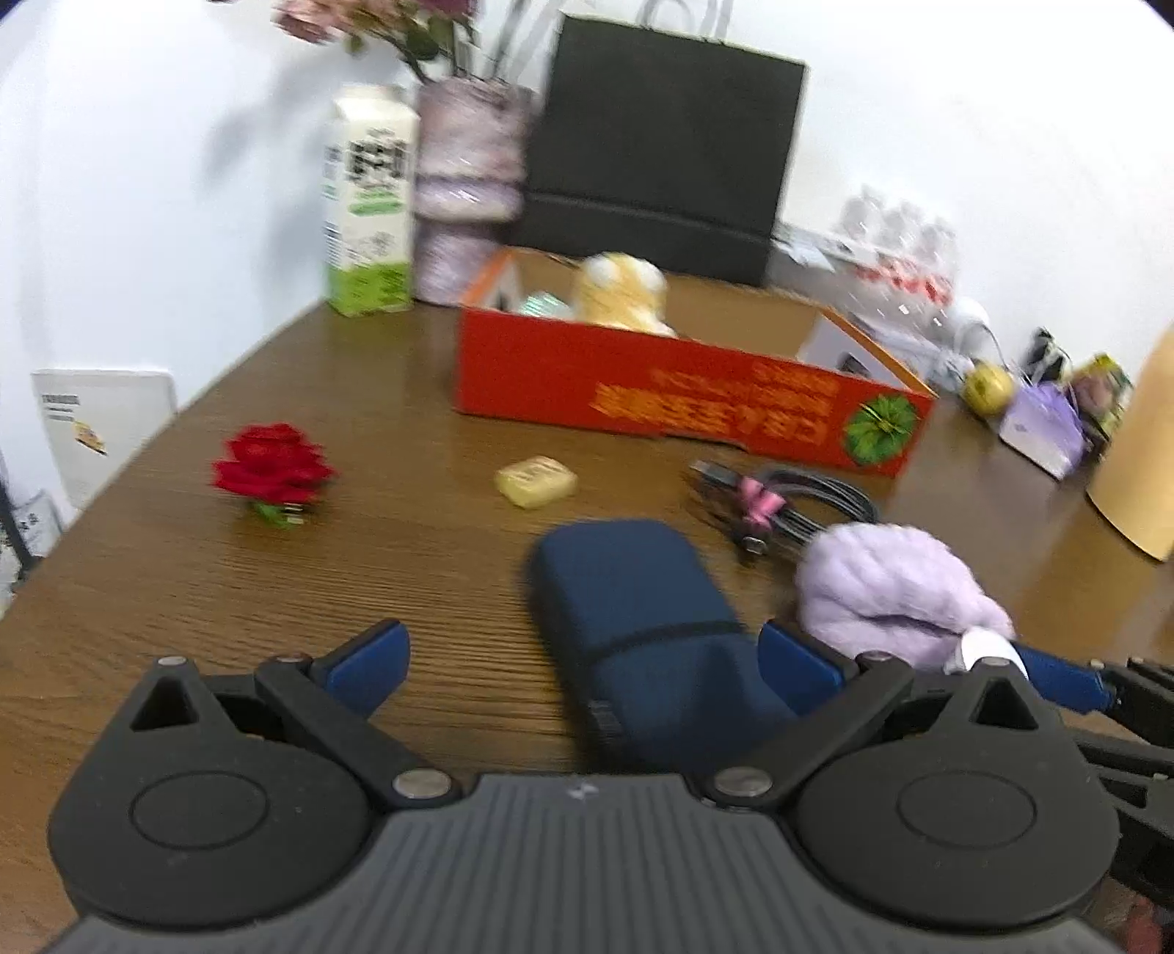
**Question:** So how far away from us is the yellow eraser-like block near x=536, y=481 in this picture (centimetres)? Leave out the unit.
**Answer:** 27.2

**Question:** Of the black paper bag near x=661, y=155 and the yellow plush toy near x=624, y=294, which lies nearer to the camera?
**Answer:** yellow plush toy

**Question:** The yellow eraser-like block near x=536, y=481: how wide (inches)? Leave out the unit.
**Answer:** 1.4

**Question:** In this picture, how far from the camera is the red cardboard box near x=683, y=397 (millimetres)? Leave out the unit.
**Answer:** 326

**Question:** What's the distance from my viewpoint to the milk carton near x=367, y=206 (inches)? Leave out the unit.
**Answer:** 16.8

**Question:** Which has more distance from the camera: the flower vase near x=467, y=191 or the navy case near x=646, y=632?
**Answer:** flower vase

